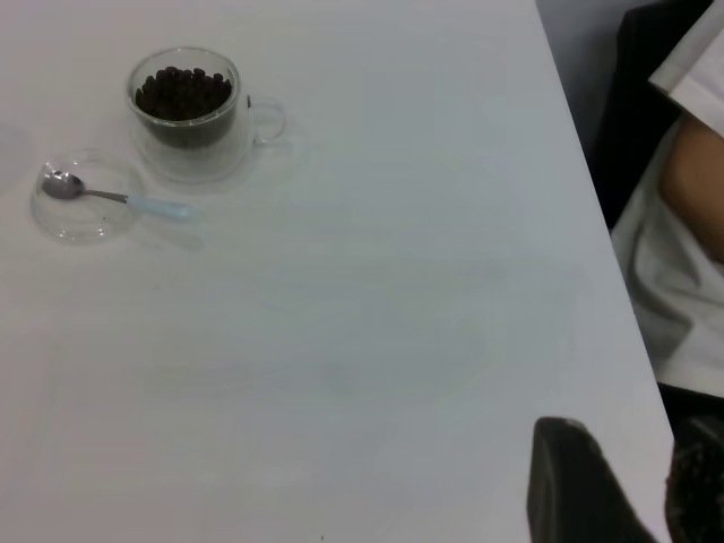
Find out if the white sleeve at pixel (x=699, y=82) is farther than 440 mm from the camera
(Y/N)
Y
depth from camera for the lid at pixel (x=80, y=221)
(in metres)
0.555 m from the camera.
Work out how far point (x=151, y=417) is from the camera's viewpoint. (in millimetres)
It's roughly 477 mm from the lens.
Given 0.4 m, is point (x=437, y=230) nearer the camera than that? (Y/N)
N
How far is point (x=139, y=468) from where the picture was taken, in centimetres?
Approximately 45.9 cm.
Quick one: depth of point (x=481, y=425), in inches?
Estimated at 19.2 in.
